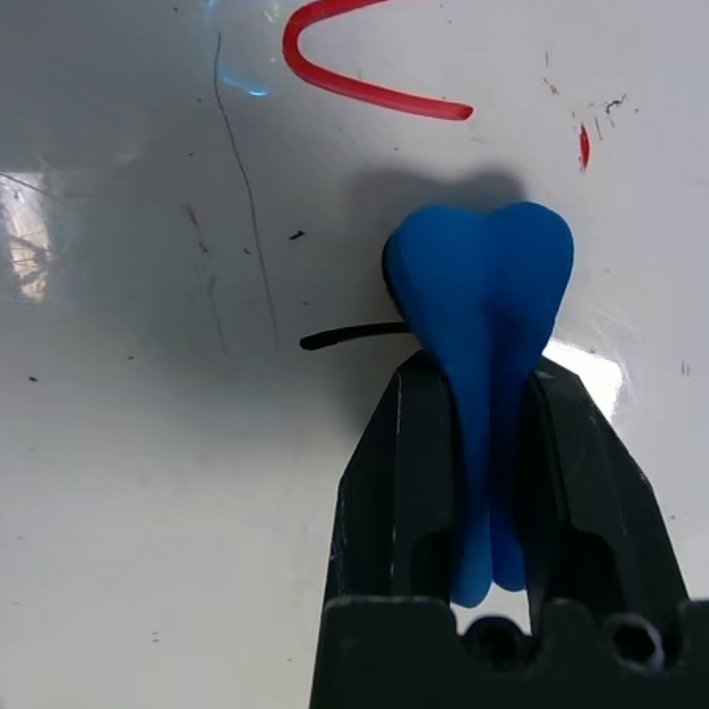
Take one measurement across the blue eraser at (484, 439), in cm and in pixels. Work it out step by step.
Physical span ~ 6.8 cm
Edge pixels: (476, 210), (490, 586)
Span in pixels = sqrt((490 - 476)**2 + (586 - 210)**2) = 376 px
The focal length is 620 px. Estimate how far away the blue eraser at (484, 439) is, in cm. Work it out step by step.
Distance from the camera = focal length * physical span / span in pixels = 620 * 6.8 / 376 = 11.2 cm
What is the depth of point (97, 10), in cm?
10.7
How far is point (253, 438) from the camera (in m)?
0.133
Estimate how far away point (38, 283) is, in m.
0.117
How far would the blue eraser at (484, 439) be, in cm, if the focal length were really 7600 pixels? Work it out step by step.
Distance from the camera = focal length * physical span / span in pixels = 7600 * 6.8 / 376 = 137.4 cm
